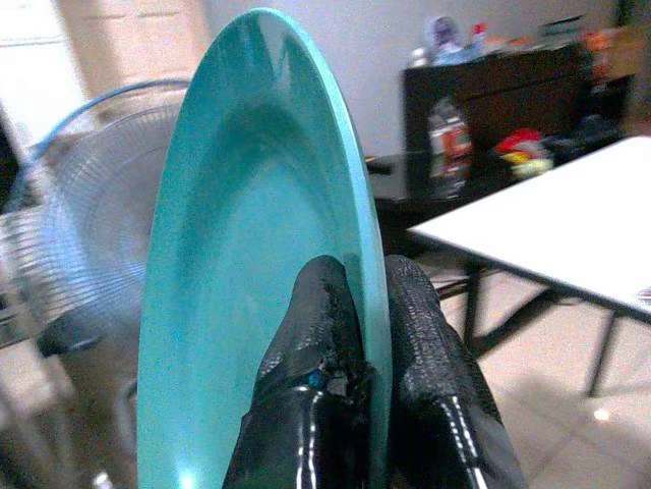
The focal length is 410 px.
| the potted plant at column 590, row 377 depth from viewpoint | Not in frame. |
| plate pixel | column 254, row 266 |
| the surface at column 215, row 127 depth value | 0.17 m. |
